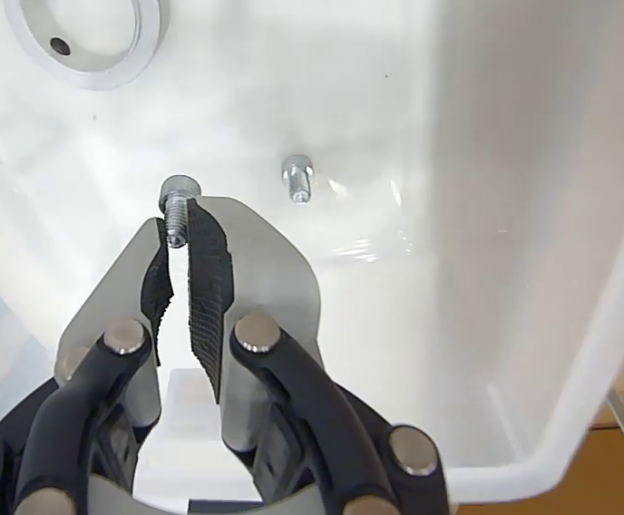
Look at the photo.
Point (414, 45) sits 14.3cm from the camera.
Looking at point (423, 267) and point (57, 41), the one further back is point (423, 267).
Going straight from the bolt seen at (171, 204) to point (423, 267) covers 12.4cm.
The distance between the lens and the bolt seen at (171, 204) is 12.3cm.
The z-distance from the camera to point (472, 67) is 13.3cm.
